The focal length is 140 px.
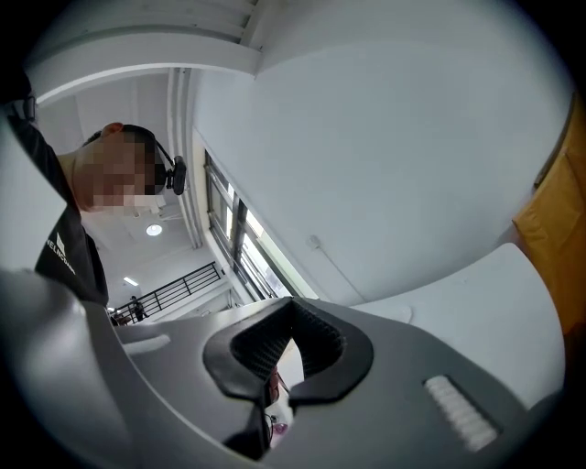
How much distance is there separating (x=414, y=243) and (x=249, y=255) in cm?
260.3

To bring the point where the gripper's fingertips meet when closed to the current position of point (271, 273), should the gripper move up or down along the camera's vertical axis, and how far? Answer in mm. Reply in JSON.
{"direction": "down", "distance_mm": 633}

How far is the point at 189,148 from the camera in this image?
2.39 meters

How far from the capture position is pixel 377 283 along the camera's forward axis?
25.47 inches

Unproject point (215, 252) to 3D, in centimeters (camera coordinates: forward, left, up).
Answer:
(428.0, 266.3, -69.2)

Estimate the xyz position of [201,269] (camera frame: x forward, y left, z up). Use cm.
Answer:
(445.5, 340.7, -139.2)

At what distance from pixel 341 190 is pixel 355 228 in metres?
0.20

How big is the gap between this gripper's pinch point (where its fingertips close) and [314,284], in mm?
997

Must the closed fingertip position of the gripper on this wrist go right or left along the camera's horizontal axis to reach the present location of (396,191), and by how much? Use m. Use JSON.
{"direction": "right", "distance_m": 0.400}

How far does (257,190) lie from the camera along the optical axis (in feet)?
3.67

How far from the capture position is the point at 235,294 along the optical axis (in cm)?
428.3

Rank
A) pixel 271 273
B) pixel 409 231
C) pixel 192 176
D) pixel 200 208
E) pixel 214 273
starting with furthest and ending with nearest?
pixel 214 273 > pixel 200 208 > pixel 192 176 > pixel 271 273 > pixel 409 231

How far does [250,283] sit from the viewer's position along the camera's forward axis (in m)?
3.37

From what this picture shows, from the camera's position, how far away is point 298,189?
802 millimetres

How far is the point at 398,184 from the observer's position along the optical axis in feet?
1.46

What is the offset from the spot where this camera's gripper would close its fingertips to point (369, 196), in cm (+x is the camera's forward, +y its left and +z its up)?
(43.7, -32.4, 20.3)

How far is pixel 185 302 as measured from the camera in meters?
3.55

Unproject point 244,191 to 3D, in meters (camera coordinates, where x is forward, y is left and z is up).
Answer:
(1.288, 0.489, 0.389)

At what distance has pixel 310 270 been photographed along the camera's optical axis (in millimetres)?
999

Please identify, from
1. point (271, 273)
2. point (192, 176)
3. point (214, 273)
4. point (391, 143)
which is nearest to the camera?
point (391, 143)

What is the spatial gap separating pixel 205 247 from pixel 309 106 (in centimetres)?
581.4

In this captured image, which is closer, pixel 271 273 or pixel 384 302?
pixel 384 302

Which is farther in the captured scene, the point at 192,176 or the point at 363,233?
the point at 192,176

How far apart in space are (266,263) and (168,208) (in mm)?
4196

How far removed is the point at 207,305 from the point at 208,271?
1.22 meters

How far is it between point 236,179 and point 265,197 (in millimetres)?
517

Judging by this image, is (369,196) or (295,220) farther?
(295,220)
